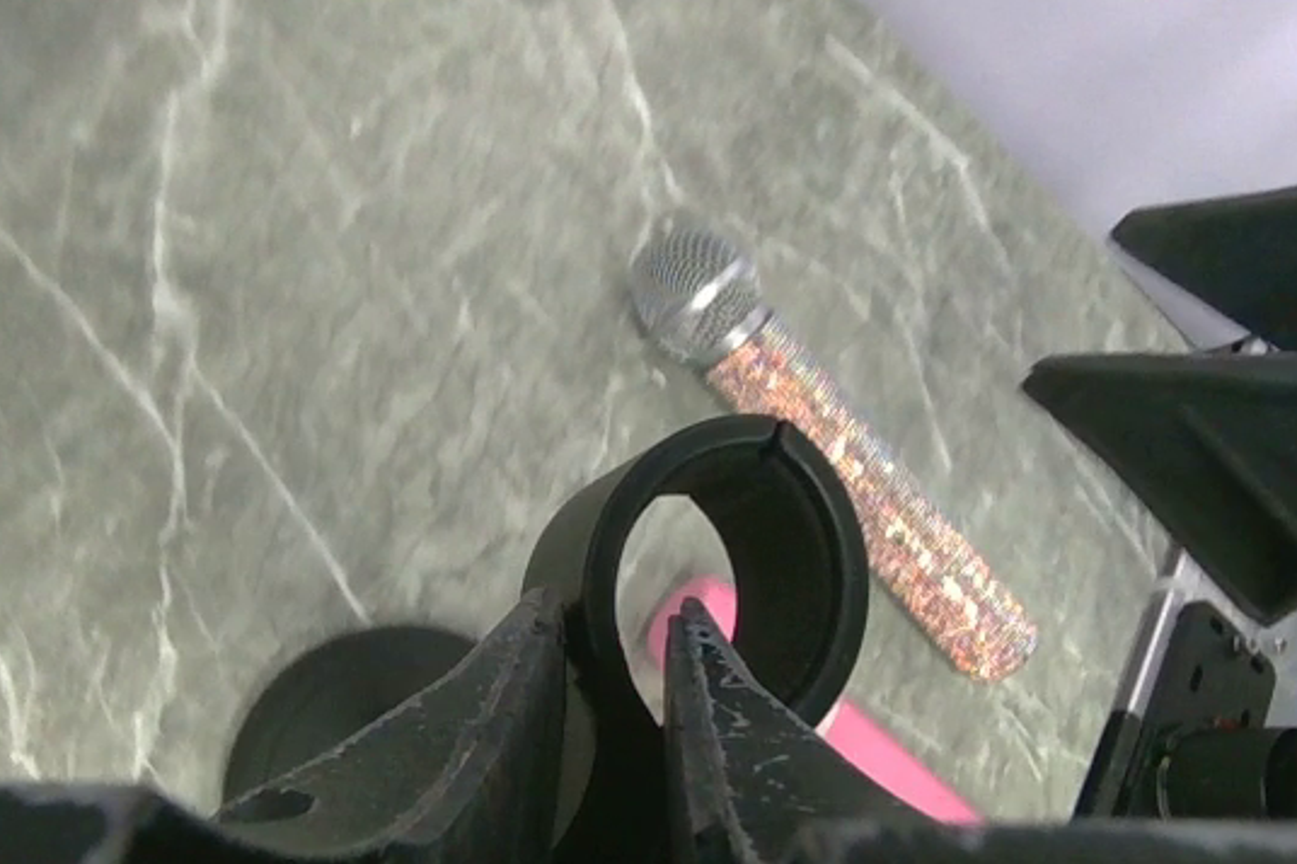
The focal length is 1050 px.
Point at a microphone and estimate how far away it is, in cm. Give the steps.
Position in the image: (707, 318)
Opposite edges: (649, 242), (1029, 652)
Apparent span = √((1029 − 649)² + (652 − 242)²) = 559 px
Physical span ≈ 23.5 cm
Distance from the camera = focal length × physical span ÷ apparent span = 1050 × 23.5 ÷ 559 = 44.1 cm
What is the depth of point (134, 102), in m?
0.365
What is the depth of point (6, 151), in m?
0.343
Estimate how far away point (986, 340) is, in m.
0.533
